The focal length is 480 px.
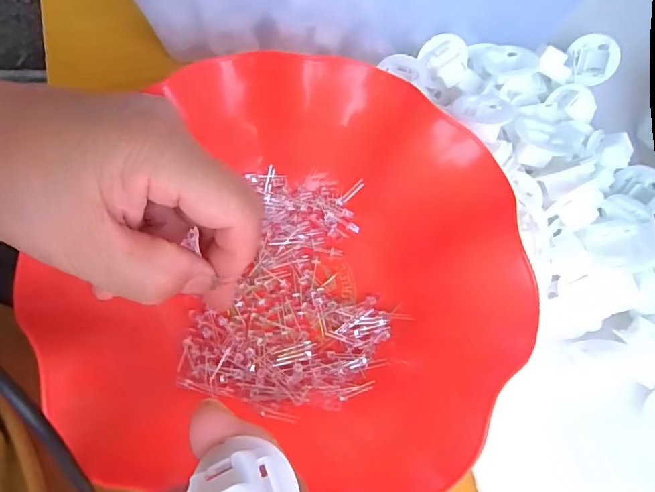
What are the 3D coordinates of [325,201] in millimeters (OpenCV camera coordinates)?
(-1, -28, 297)

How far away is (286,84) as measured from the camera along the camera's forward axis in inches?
10.86

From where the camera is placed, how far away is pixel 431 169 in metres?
0.270

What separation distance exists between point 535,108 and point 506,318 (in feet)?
0.440

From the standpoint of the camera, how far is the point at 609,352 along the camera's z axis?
0.264 metres

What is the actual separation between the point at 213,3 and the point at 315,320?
20.7 cm

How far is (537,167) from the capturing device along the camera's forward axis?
0.877ft

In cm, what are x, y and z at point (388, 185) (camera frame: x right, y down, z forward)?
(3.6, -3.6, 28.6)

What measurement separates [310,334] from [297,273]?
0.036 m

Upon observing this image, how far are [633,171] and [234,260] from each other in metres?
0.251

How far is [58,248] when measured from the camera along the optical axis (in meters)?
0.161

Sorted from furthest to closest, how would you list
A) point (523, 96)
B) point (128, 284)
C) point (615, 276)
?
point (523, 96), point (615, 276), point (128, 284)

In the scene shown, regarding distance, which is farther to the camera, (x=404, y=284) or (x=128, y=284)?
(x=404, y=284)

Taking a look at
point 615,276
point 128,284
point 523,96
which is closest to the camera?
point 128,284

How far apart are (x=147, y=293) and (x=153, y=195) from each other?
3.5 centimetres

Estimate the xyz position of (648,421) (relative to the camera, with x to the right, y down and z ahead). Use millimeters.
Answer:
(173, 95, 259)

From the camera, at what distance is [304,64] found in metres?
0.267

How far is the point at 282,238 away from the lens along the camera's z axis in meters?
0.288

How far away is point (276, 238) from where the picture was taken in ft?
0.945

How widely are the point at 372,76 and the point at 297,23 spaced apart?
0.074 meters

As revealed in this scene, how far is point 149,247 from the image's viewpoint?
0.169m

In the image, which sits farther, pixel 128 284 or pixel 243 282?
pixel 243 282

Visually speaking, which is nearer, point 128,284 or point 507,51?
point 128,284
